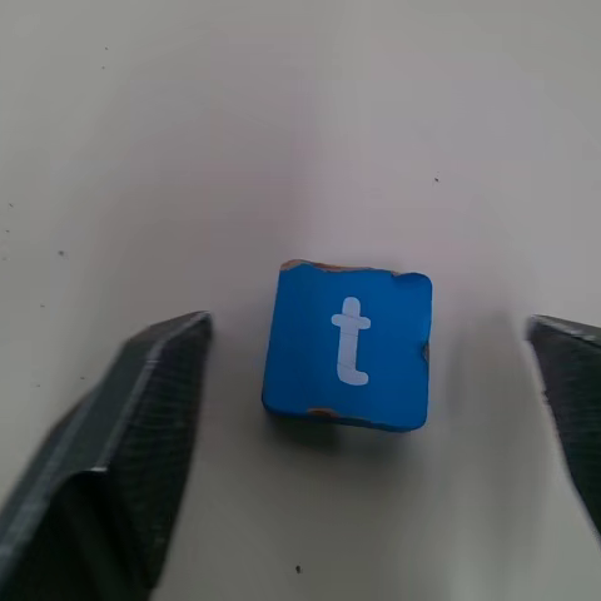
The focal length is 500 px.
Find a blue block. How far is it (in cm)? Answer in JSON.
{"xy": [347, 362], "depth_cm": 9.5}
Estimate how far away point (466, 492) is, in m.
0.10
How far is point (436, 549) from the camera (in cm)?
9.4
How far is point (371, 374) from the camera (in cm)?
9.4
